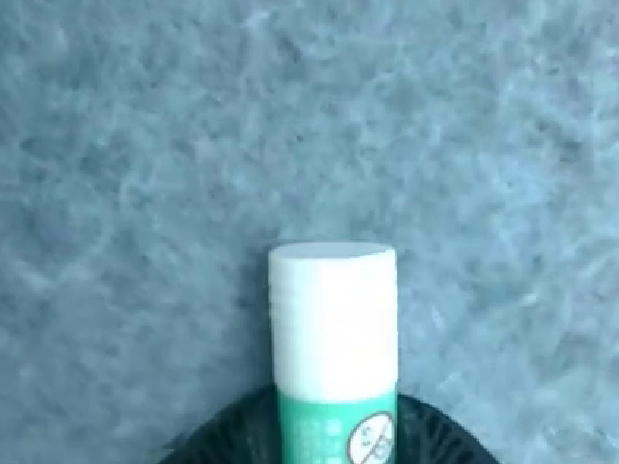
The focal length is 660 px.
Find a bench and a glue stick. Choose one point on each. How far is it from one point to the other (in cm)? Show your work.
Bench: pixel (613, 154), depth ≈ 10.7 cm
Glue stick: pixel (332, 308), depth ≈ 9.8 cm
Difference in the image plane ≈ 5.1 cm
Depth difference = 10.7 - 9.8 = 0.9 cm
Total distance = √(difference in the image plane² + depth difference²) = √(5.1² + 0.9²) = 5.2 cm
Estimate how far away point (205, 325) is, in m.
0.113
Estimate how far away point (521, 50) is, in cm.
10.2
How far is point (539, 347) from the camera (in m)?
0.116
